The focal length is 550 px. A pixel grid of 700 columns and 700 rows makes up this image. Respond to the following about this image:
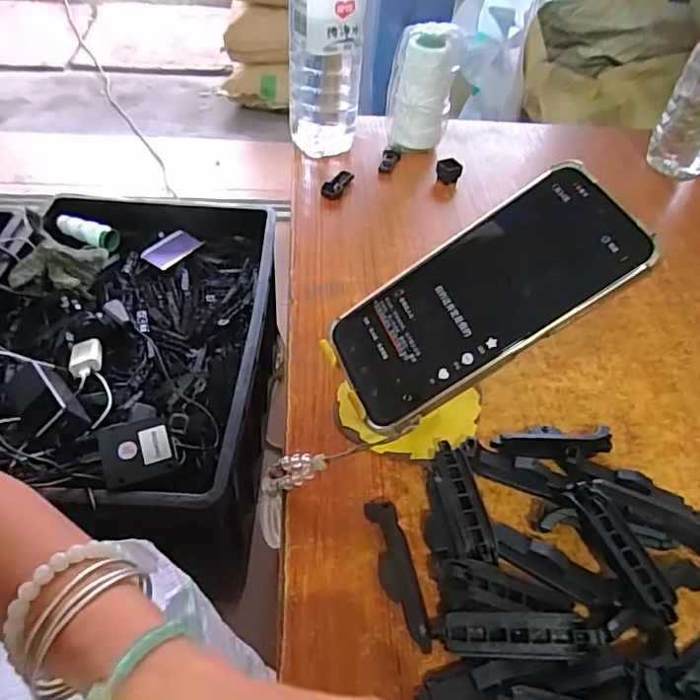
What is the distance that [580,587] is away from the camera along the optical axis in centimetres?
28.2

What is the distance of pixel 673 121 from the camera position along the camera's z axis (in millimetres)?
601

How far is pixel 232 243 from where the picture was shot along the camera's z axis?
1.021 metres

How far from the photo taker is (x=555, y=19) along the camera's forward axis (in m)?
0.875

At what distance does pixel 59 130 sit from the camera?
176.6 centimetres

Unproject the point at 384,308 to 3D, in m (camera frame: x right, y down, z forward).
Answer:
(0.020, -0.024, 0.319)

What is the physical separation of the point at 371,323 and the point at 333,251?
0.163m

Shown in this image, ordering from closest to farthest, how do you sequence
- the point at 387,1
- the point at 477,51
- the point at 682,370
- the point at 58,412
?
1. the point at 682,370
2. the point at 58,412
3. the point at 477,51
4. the point at 387,1

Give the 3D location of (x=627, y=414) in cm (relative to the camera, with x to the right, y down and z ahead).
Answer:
(18.8, 4.4, 37.2)

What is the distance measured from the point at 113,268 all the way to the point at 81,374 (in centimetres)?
24.4

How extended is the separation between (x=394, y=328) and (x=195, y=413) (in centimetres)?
52.3

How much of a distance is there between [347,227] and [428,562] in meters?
0.305

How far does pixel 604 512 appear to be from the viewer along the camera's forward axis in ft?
0.960

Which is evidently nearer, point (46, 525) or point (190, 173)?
point (46, 525)

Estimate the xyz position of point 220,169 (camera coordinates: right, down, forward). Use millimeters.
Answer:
(-400, -558, 1691)

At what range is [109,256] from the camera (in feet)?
3.107

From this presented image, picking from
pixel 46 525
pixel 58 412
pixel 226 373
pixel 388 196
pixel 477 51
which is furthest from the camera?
pixel 477 51

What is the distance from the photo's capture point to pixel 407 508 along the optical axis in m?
0.312

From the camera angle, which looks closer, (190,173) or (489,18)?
(489,18)

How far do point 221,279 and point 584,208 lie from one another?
74.6cm

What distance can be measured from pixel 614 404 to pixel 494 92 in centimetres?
92.0

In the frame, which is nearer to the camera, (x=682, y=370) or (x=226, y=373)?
(x=682, y=370)

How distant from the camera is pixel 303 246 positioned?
0.466m
